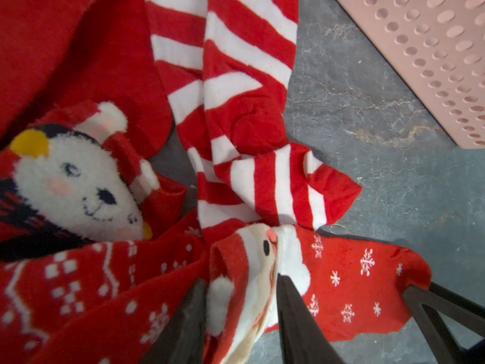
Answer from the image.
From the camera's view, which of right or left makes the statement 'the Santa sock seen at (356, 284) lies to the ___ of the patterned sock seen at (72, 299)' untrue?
left
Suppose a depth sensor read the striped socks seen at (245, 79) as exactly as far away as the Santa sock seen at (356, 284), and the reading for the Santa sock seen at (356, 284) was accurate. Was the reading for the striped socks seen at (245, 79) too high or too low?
too high
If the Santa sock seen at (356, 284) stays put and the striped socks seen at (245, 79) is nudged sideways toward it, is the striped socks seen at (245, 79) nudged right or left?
right
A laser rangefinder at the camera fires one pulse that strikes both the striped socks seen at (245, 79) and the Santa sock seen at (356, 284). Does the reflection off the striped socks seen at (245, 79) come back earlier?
yes
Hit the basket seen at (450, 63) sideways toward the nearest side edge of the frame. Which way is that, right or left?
right
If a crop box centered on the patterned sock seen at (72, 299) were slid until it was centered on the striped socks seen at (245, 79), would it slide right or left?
right
